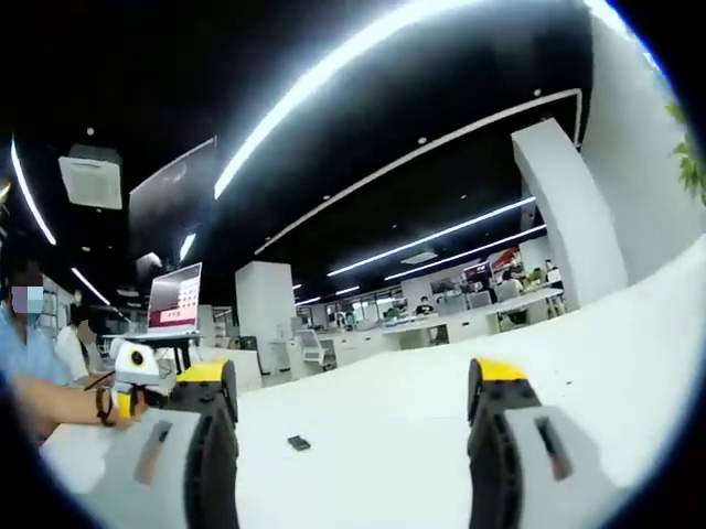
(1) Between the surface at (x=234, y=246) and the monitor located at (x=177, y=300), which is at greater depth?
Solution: The surface at (x=234, y=246)
